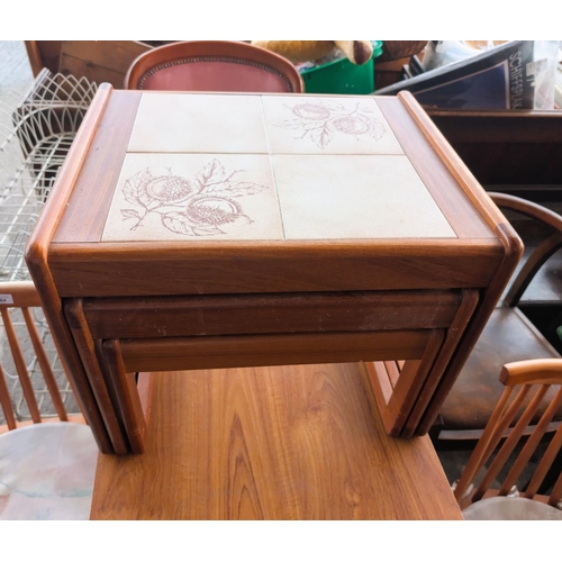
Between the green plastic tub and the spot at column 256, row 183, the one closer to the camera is the spot at column 256, row 183.
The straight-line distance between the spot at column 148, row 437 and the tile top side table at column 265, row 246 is 39.9 centimetres.
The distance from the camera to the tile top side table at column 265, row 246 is 85.2 centimetres.
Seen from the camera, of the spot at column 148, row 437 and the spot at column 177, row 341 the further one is the spot at column 148, row 437.
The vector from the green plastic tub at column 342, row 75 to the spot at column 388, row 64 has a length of 32.4 centimetres.
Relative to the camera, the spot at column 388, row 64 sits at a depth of 224.7 centimetres.
